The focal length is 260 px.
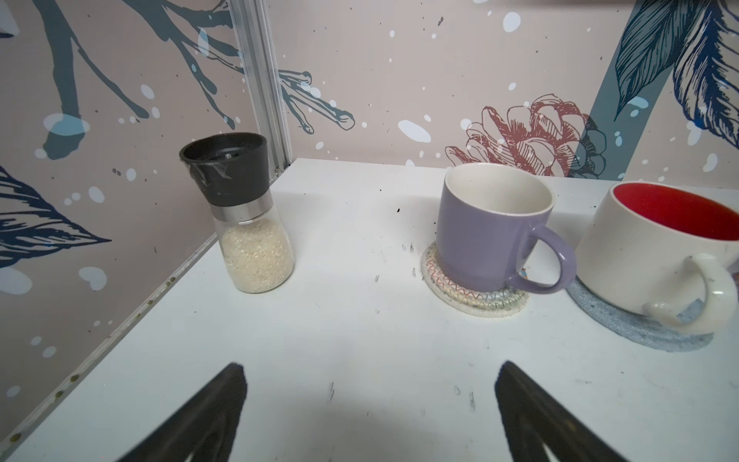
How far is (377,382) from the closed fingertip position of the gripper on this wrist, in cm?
11.0

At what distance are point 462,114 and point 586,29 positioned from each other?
18.8cm

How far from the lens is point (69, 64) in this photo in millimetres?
224

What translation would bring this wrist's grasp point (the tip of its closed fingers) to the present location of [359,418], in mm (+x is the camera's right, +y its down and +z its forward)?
(-5, 69, 77)

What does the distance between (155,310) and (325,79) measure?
0.405m

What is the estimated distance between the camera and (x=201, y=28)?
34.8 cm

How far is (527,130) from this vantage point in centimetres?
44.8

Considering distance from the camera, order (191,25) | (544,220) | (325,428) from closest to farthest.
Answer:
(325,428)
(544,220)
(191,25)

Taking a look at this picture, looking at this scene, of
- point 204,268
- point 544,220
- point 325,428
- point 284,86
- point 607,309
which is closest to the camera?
point 325,428

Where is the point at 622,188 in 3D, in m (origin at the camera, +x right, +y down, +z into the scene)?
(0.229, -0.032, 0.233)

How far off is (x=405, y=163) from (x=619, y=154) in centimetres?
36.2

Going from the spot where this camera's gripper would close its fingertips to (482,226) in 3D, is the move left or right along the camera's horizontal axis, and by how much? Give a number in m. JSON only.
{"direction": "right", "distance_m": 0.089}

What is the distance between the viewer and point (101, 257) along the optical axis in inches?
10.24

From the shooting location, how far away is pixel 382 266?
0.918ft

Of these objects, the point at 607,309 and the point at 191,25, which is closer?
the point at 607,309

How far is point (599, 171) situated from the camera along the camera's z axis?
45.7cm

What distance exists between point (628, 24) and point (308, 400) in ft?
1.906

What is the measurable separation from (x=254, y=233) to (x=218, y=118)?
0.265 metres

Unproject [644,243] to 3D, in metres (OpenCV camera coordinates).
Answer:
(0.207, 0.012, 0.193)

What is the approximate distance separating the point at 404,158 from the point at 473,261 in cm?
32.6

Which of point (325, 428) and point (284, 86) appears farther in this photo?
point (284, 86)

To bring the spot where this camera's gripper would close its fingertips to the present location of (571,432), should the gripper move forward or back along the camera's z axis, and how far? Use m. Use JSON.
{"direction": "back", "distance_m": 0.031}

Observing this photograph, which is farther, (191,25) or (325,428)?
(191,25)

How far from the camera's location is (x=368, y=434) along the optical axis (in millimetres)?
166

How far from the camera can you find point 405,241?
31.1 centimetres

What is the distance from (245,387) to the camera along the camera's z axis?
0.326 feet

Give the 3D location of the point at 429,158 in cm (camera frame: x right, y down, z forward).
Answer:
(12.0, -12.3, 50.1)
